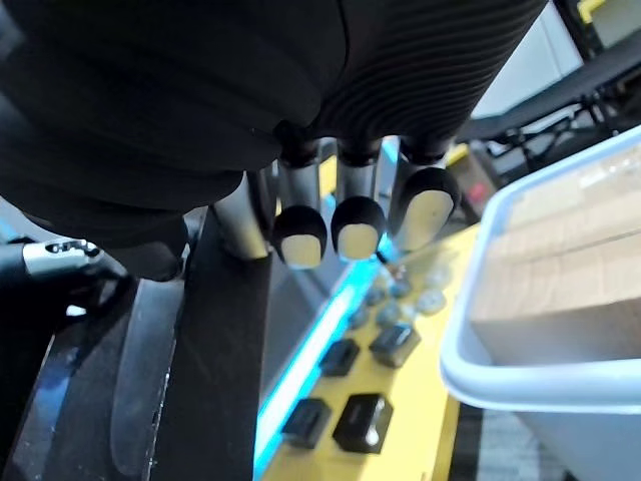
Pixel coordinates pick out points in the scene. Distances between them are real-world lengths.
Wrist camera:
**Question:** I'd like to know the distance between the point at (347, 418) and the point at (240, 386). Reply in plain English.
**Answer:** In the real scene, the point at (347, 418) and the point at (240, 386) are separated by 674 mm, point to point.

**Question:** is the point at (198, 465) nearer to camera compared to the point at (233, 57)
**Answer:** nope

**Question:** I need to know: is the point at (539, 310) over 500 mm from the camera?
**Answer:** nope

